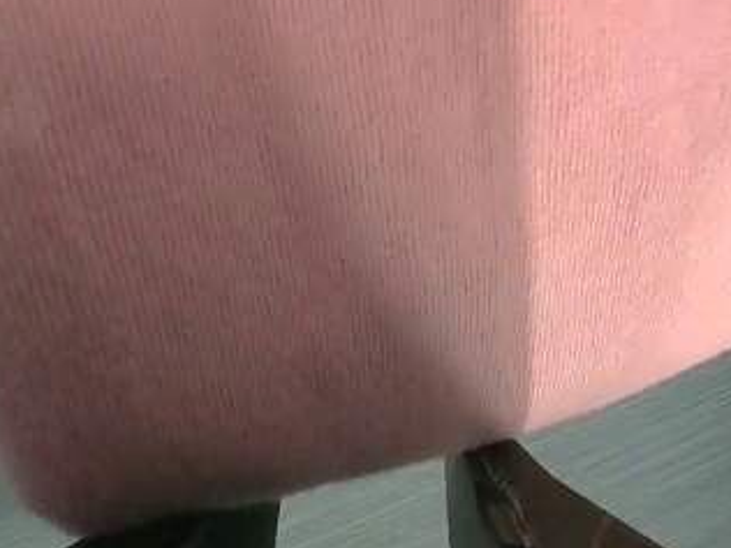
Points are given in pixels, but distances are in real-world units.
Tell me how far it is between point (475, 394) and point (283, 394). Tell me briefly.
Best guess: 1.0 inches.
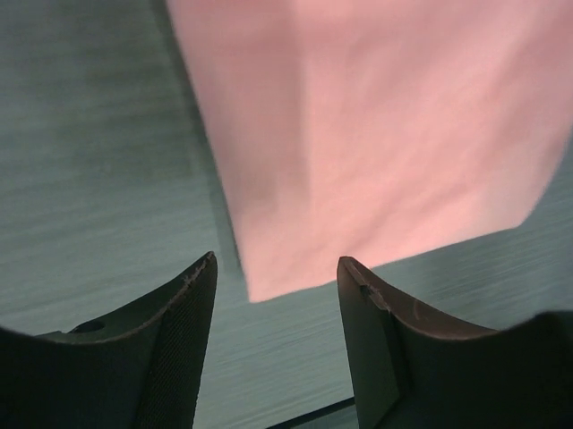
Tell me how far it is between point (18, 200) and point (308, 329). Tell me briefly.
Best guess: 8.3 inches.
